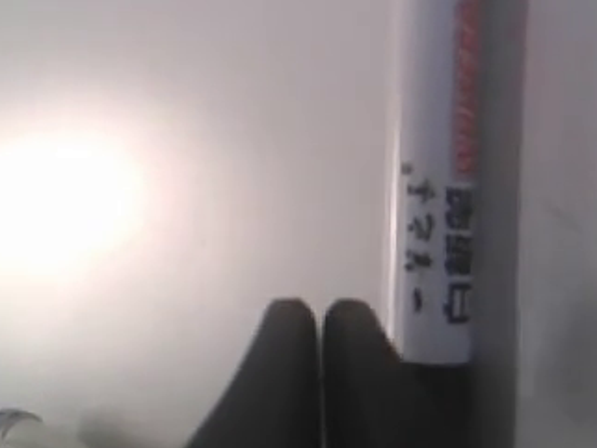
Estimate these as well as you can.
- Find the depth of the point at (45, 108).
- 262 millimetres
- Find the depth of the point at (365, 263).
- 158 millimetres
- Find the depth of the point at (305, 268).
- 170 millimetres
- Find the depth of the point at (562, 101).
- 132 millimetres
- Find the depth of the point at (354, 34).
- 166 millimetres
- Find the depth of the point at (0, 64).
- 289 millimetres
